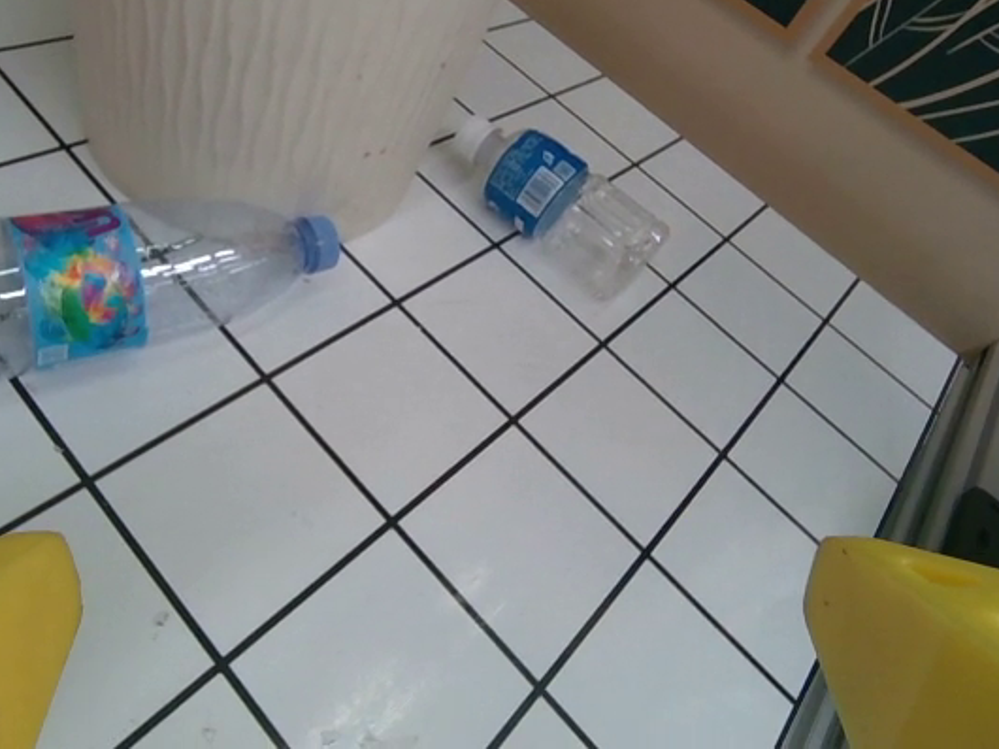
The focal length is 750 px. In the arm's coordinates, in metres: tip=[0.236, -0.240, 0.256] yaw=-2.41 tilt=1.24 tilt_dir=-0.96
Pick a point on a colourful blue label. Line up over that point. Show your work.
Colourful blue label: at (78, 289)
Where the gripper would land: below the picture
Offset right in the picture ≈ -0.103 m
Offset up in the picture ≈ 0.182 m
Picture right, in the arm's axes = (cos(yaw), sin(yaw)) = (cos(-2.41), sin(-2.41)) = (-0.744, -0.668)
Picture up, in the arm's axes = (-sin(yaw), cos(yaw)) = (0.668, -0.744)
Move = offset right × picture right + offset up × picture up = -0.103 × (-0.744, -0.668) + 0.182 × (0.668, -0.744) = (0.198, -0.067) m
Goal = tip + move = (0.236, -0.240) + (0.198, -0.067) = (0.434, -0.307) m
Distance to move = √(0.198² + (-0.067)²) = 0.209 m
Already lined up (within 0.02 m)? 0.209 ≥ 0.02, so no
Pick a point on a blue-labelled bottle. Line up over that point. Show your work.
Blue-labelled bottle: at (558, 195)
Where the gripper would land: below the picture
Offset right in the picture ≈ 0.147 m
Offset up in the picture ≈ 0.349 m
Picture right, in the arm's axes = (cos(yaw), sin(yaw)) = (cos(-2.41), sin(-2.41)) = (-0.744, -0.668)
Picture up, in the arm's axes = (-sin(yaw), cos(yaw)) = (0.668, -0.744)
Move = offset right × picture right + offset up × picture up = 0.147 × (-0.744, -0.668) + 0.349 × (0.668, -0.744) = (0.124, -0.358) m
Goal = tip + move = (0.236, -0.240) + (0.124, -0.358) = (0.360, -0.598) m
Distance to move = √(0.124² + (-0.358)²) = 0.379 m
Already lined up (within 0.02 m)? 0.379 ≥ 0.02, so no
